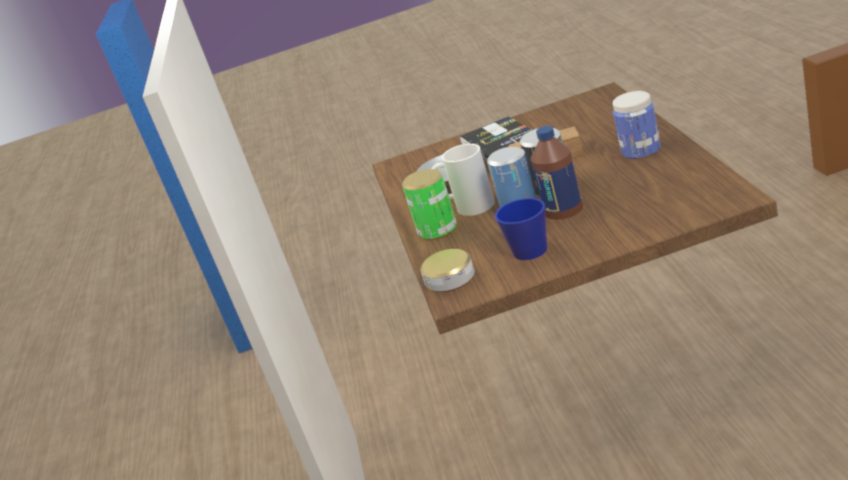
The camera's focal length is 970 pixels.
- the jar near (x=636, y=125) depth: 1.77 m
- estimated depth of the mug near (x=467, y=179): 1.76 m
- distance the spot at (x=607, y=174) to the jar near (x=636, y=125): 0.10 m
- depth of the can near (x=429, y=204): 1.72 m
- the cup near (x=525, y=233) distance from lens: 1.57 m
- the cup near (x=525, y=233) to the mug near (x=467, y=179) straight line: 0.24 m
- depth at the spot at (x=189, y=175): 1.34 m
